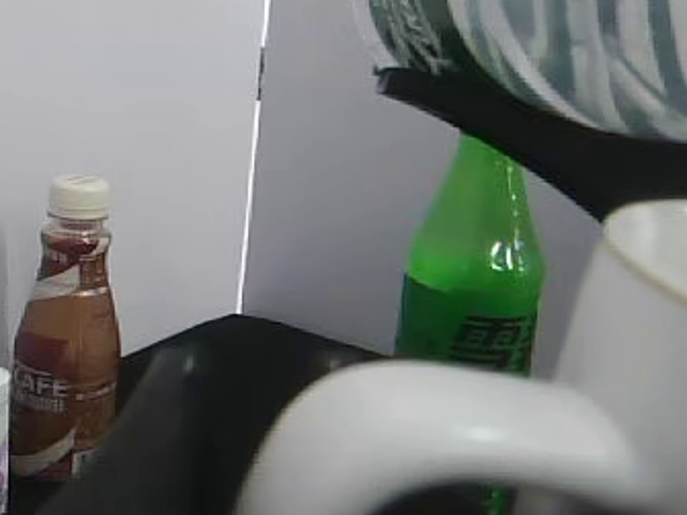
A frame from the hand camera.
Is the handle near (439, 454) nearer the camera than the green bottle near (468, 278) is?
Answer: yes
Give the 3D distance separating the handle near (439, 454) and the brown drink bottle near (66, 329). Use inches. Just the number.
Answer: 18.4
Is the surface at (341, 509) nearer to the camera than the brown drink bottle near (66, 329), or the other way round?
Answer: surface at (341, 509)
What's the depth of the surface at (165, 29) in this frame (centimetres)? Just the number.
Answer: 68.5
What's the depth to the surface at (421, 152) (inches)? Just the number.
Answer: 30.4
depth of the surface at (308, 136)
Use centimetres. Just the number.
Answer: 81.7
